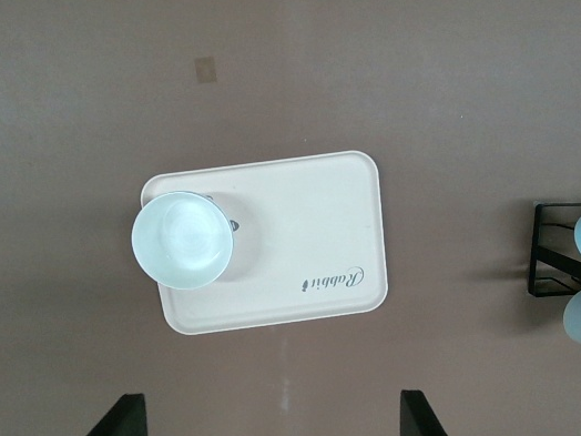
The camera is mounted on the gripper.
please estimate depth for the pale cup @ (183, 240)
Tell me briefly.
55.7 centimeters or so.
Less than 84 centimeters between the lens and point (128, 227)? (Y/N)
Y
What's the range from the camera to the tray @ (322, 221)? Tell me briefly.
Roughly 57.0 centimeters from the viewpoint.
camera to point (257, 348) distance pls
Tell me briefly.
Point (257, 348) sits about 60.3 centimeters away.
Depth estimate for point (60, 11), please. Tell me briefly.
It's about 52.5 centimeters away.
29 centimeters — is point (10, 88) closer than that to the camera? (Y/N)
N
How far off is point (470, 3) from whoever took this picture? Tell me briefly.
Estimated at 52.8 centimeters.
Would point (365, 19) be more than 40 centimeters from the camera in this shot? (Y/N)
Y
